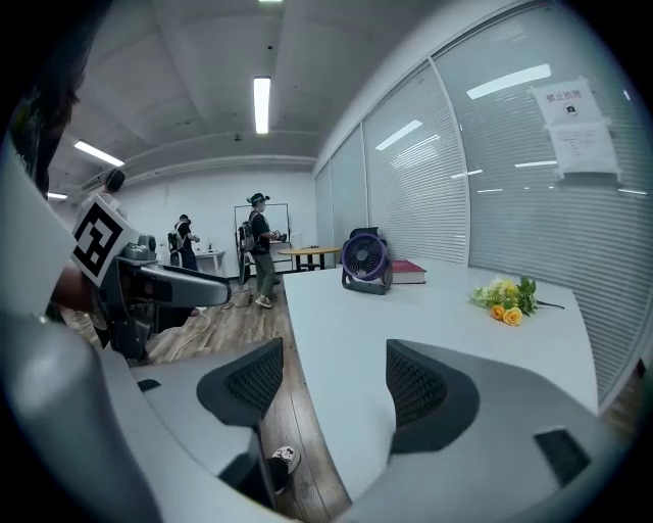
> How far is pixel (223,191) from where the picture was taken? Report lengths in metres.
3.07 meters.
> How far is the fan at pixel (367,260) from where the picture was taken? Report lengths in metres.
0.49 meters.
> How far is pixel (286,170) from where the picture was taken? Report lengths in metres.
3.41 meters.
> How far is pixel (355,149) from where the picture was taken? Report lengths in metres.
1.74 meters.
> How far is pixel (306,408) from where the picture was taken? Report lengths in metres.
0.73 meters.
